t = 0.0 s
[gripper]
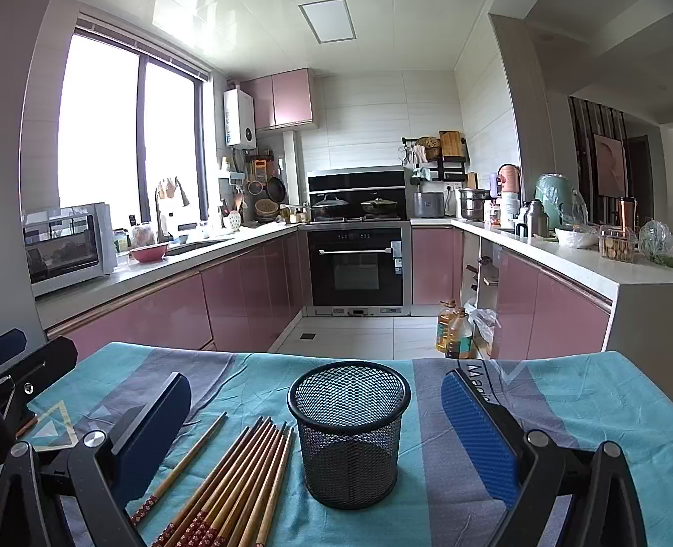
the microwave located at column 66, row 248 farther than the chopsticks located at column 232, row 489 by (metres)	0.46
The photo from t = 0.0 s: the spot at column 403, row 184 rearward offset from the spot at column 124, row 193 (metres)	1.22
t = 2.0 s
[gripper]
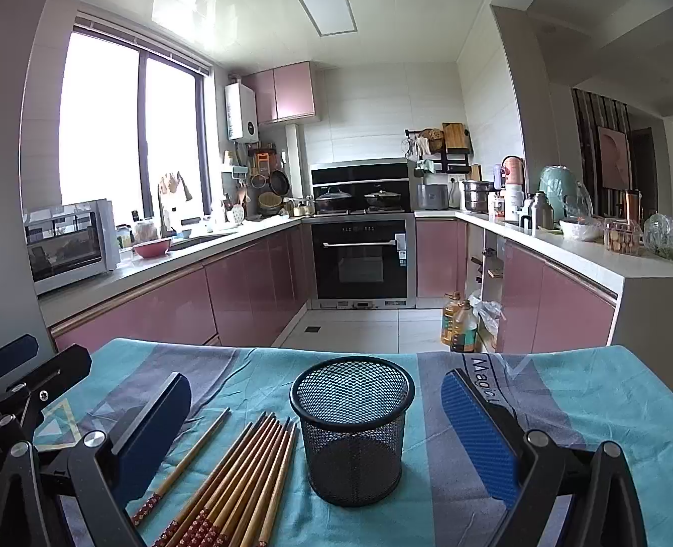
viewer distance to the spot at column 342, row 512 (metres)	0.19
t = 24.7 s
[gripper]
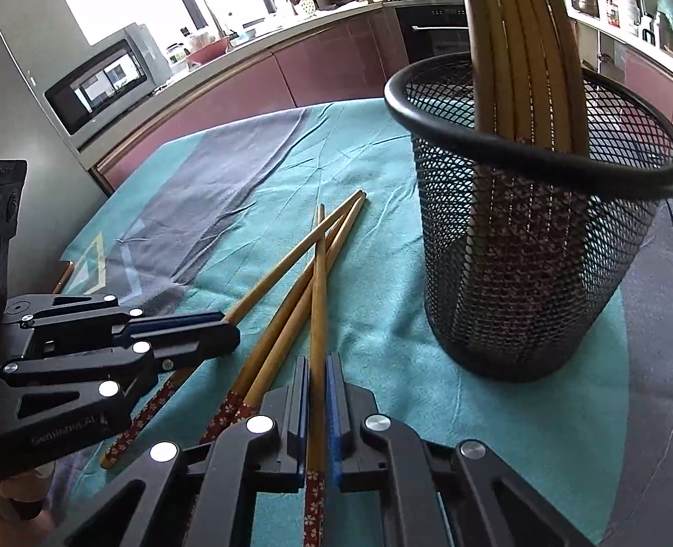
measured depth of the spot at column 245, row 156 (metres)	0.29
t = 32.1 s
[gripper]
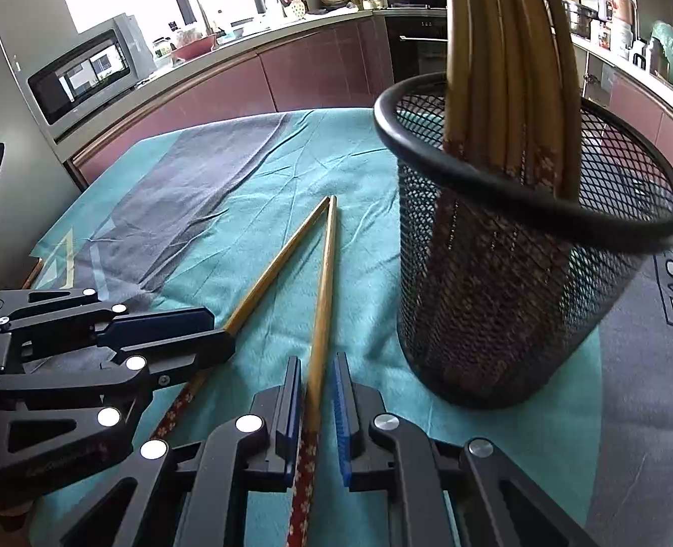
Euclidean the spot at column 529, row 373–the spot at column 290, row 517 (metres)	0.10
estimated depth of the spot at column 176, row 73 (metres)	0.60
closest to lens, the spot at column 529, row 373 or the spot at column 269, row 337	spot at column 529, row 373
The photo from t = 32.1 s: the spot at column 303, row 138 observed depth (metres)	0.26
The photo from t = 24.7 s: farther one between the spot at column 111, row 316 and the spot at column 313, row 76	spot at column 313, row 76
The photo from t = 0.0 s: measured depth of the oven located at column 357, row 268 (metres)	2.50
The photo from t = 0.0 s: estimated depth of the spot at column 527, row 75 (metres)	1.33
